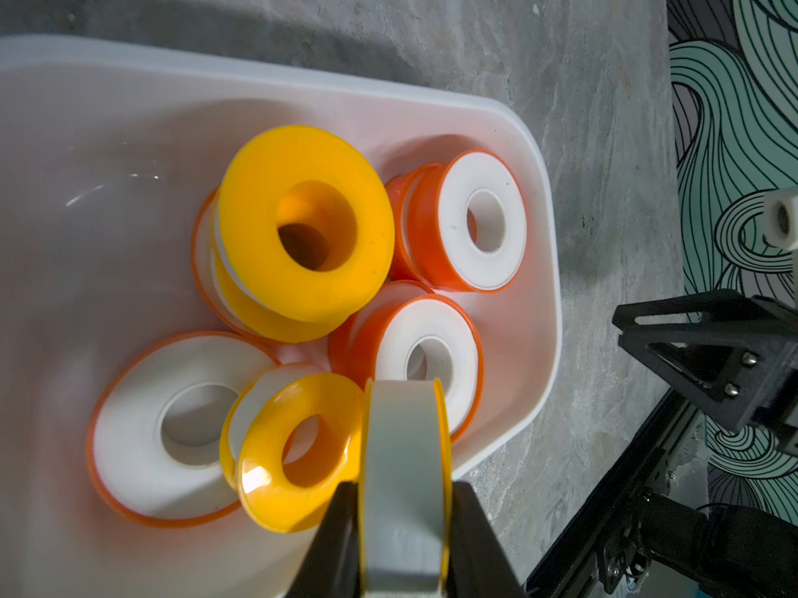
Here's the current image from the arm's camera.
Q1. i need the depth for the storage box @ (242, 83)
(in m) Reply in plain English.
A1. Along the camera's viewing axis, the storage box @ (242, 83) is 0.108 metres out.

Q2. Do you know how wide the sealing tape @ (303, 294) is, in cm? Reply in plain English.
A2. A gripper closing on the sealing tape @ (303, 294) needs an opening of about 5.9 centimetres.

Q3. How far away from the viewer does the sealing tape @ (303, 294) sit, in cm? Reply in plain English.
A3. In this image, the depth of the sealing tape @ (303, 294) is roughly 11.0 centimetres.

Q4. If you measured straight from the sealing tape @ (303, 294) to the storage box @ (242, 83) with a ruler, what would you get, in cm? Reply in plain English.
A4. In the real scene, the sealing tape @ (303, 294) and the storage box @ (242, 83) are separated by 6.7 centimetres, point to point.

